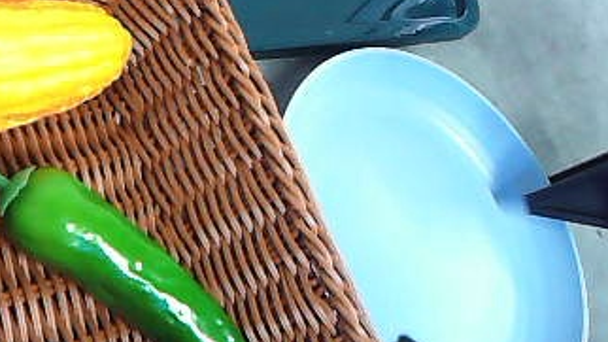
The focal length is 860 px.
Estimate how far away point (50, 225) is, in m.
0.287
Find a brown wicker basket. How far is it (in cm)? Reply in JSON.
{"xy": [184, 146], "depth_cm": 34.5}
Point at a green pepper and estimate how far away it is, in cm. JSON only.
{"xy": [57, 218], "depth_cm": 28.7}
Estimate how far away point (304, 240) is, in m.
0.322
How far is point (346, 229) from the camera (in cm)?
41.7
